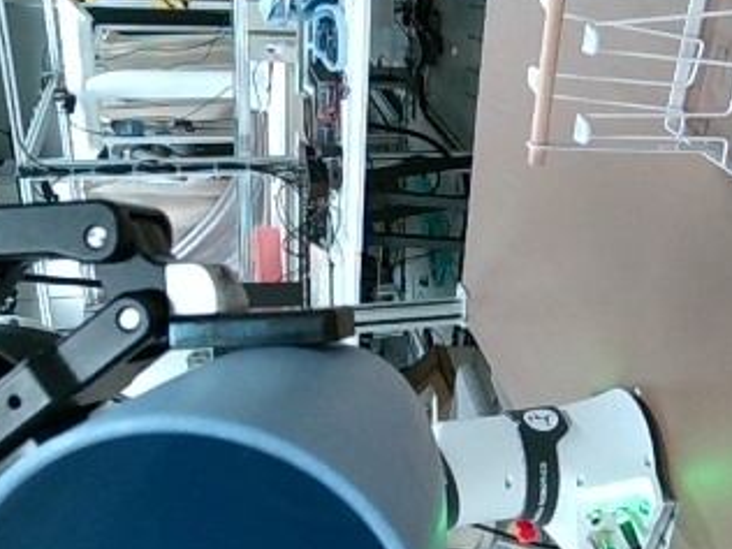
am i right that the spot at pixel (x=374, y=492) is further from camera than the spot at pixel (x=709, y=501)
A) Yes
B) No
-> B) No
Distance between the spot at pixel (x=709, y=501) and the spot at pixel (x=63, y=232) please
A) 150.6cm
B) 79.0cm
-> B) 79.0cm
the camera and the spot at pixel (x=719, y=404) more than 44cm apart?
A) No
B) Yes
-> B) Yes
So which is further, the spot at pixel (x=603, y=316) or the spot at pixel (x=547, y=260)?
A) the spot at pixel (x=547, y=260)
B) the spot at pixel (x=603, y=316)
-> A) the spot at pixel (x=547, y=260)
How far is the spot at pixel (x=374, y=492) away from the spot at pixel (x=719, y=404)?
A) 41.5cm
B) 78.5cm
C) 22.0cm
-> B) 78.5cm
